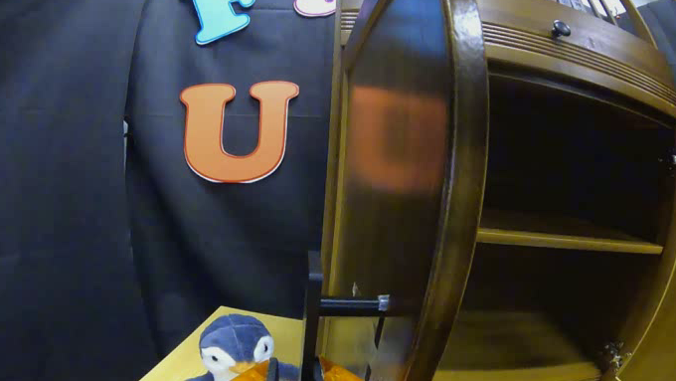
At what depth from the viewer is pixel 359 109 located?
0.879ft

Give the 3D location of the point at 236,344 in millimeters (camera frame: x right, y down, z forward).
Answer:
(-115, 200, 311)

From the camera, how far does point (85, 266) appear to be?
1.771 ft

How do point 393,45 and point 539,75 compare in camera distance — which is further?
point 539,75

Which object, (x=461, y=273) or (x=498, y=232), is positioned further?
(x=498, y=232)

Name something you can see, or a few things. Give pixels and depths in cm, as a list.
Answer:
- small penguin plush (234, 347): 30.9 cm

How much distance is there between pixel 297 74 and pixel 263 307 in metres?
0.695

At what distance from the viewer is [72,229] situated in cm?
51.2

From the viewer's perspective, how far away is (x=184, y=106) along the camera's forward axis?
28.27 inches

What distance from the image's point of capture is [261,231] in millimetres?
762

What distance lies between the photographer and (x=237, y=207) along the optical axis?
2.473ft

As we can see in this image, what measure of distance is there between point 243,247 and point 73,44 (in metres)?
0.734

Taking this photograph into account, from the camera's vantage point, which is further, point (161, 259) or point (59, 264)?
point (161, 259)

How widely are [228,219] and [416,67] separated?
70.7cm

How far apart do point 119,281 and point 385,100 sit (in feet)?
2.564

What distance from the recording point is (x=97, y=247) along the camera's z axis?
57.4cm

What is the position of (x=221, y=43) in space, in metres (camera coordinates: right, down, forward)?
(-0.293, -0.450, 0.718)

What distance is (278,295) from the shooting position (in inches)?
30.99
